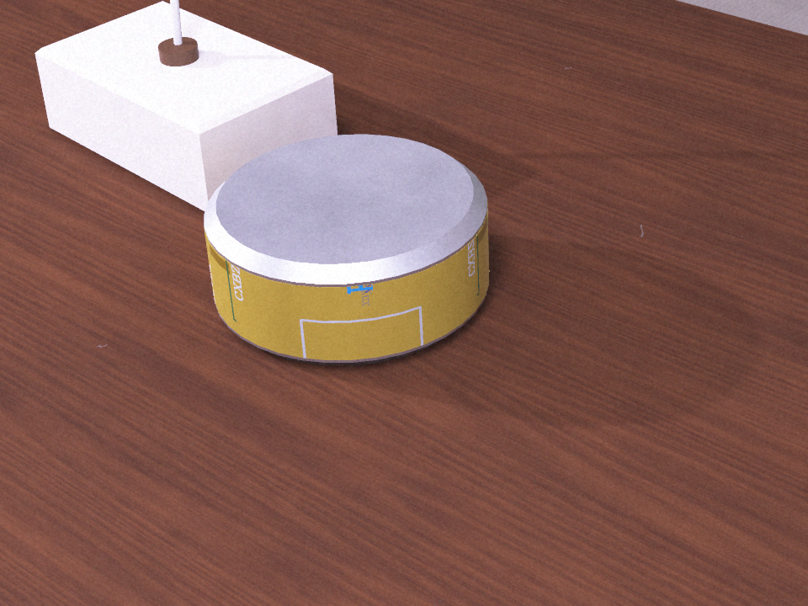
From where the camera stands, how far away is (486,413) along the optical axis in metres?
0.43

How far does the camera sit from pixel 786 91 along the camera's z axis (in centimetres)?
58.4

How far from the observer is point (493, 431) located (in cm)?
42.4

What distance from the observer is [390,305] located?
1.438 feet

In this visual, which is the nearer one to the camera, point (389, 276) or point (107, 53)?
point (389, 276)

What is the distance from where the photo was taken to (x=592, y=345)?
45.5 cm

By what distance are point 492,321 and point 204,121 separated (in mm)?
121

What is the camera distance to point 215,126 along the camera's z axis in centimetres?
51.2

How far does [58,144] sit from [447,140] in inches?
5.67

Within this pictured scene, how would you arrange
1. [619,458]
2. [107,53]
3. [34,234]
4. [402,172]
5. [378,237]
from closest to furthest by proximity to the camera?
[619,458] < [378,237] < [402,172] < [34,234] < [107,53]

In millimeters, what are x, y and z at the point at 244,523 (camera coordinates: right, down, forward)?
(-41, 56, 398)

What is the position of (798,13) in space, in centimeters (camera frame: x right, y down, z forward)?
(67.3, -49.5, 266.1)

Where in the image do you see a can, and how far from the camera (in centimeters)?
[348,249], 43.9 centimeters

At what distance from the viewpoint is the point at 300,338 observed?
445 mm

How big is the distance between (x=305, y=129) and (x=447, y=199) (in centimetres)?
9.9

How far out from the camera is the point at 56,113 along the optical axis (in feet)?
1.89

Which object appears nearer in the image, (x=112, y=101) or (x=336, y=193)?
(x=336, y=193)

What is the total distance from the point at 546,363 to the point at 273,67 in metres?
0.16
